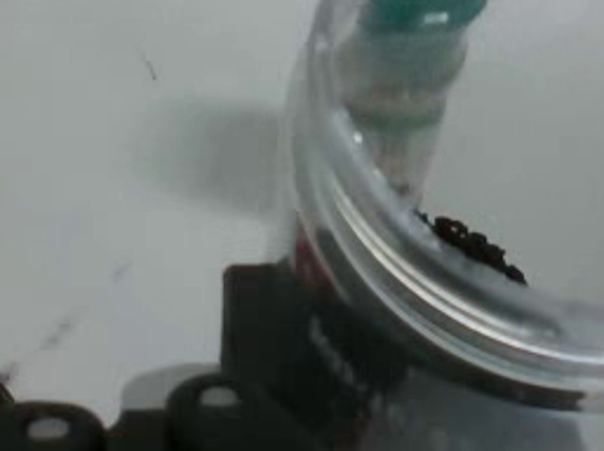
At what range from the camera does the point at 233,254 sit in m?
0.41

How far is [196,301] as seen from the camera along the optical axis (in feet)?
1.31

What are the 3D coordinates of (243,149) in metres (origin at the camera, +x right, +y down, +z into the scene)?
(-0.018, -0.023, 0.425)

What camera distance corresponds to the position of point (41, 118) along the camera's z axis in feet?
1.40

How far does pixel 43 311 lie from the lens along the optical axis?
393mm

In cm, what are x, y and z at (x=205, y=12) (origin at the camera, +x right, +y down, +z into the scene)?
(-3.1, -6.8, 45.0)

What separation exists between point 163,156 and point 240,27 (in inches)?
2.15

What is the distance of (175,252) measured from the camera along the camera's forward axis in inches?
15.96

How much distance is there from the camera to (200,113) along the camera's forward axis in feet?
1.41

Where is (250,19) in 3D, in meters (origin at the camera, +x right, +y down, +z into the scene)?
(-0.016, -0.066, 0.450)

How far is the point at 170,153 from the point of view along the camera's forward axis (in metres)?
0.42

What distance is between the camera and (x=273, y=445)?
0.14 meters

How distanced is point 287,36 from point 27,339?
13.0cm

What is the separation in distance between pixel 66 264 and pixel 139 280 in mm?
21

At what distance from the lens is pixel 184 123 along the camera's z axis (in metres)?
0.43
